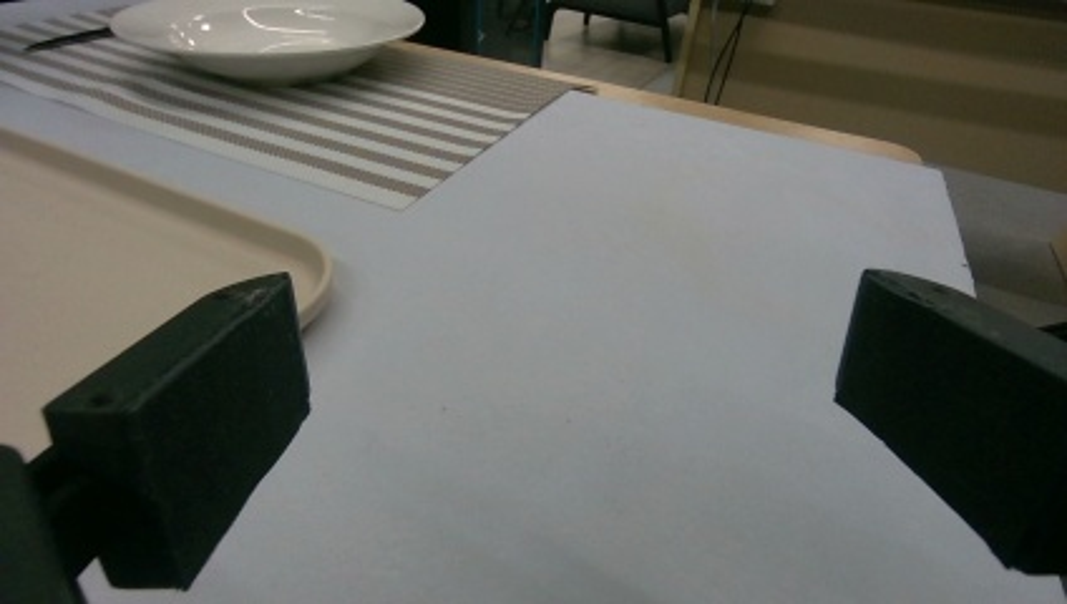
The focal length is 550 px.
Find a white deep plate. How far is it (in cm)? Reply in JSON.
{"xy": [330, 31], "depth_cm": 46.6}
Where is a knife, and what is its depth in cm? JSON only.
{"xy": [94, 33], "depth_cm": 45.4}
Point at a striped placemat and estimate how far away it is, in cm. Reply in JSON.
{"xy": [371, 132], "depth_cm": 33.6}
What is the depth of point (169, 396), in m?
0.057
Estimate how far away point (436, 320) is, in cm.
20.5
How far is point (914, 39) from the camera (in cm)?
122.0
